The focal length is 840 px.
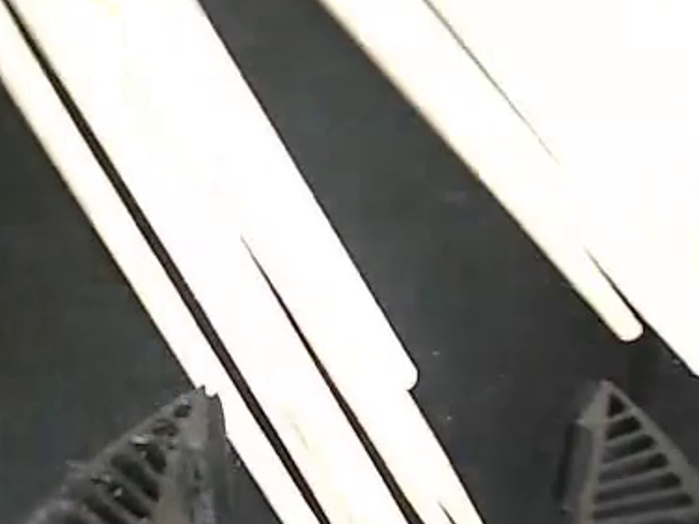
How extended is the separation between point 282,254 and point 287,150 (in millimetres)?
18

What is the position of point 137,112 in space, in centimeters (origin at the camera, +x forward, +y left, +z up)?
(13.8, 3.5, 2.4)

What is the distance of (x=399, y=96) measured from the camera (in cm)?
14.8

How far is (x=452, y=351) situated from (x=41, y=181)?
0.08 meters

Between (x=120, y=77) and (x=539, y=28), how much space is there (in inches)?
2.77

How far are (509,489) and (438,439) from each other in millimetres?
19

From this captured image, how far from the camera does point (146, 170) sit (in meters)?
0.14

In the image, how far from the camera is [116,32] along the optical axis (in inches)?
5.31

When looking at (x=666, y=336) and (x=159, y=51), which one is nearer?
(x=159, y=51)

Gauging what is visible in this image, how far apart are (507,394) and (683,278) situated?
1.52 inches

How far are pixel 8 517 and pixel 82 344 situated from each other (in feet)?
0.12

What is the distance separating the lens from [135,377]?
0.15 meters

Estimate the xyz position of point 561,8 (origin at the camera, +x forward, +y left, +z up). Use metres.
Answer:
(0.147, -0.035, 0.042)

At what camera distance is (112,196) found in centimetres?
14.0

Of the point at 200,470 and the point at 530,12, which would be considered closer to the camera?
the point at 200,470

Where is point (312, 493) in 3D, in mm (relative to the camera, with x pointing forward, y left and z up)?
(160, 7, -44)

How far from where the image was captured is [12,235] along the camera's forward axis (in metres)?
0.14

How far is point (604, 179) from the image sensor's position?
6.14 inches

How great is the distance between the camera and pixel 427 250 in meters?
0.15

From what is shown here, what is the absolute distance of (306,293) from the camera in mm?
151

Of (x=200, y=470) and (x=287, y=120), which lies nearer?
(x=200, y=470)
